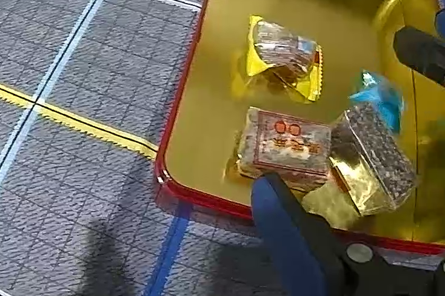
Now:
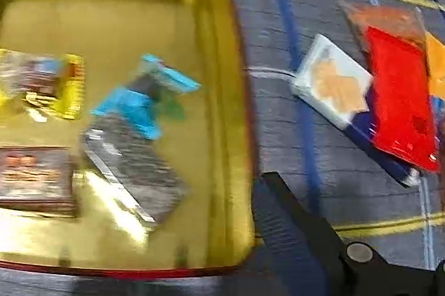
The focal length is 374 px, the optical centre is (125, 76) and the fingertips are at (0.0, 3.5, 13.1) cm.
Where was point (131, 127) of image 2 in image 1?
[382, 119]
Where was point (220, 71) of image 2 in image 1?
[415, 91]
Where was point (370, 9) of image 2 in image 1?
out of view
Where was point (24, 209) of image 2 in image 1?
[282, 176]
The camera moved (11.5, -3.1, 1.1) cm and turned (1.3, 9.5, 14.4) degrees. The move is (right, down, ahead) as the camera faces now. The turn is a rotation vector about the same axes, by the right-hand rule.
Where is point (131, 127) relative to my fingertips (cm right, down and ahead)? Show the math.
Match in image 1: (382, 119)
Lens distortion: too large to triangulate
Depth by eye ≈ 18.7 cm
Right of the camera = (x - centre x) · depth / focal length = (131 - 125) · 18.7 / 374 = 0.3 cm
Down from the camera = (y - centre y) · depth / focal length = (127 - 76) · 18.7 / 374 = 2.5 cm
From the fingertips = (right, down, depth) - fingertips = (0.3, 2.5, 18.7) - (0.0, 3.5, 13.1) = (0.3, -1.0, 5.6) cm
If I closed now, would that point be between the fingertips? no
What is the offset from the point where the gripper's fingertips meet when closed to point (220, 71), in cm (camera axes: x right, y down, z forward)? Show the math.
Match in image 1: (415, 91)
Lens distortion: too large to triangulate
Depth by eye ≈ 23.1 cm
Right of the camera = (x - centre x) · depth / focal length = (220 - 125) · 23.1 / 374 = 5.9 cm
Down from the camera = (y - centre y) · depth / focal length = (71 - 76) · 23.1 / 374 = -0.3 cm
From the fingertips = (right, down, depth) - fingertips = (5.9, -0.3, 23.1) - (0.0, 3.5, 13.1) = (5.9, -3.8, 10.0) cm
If I closed now, would that point be between the fingertips? no
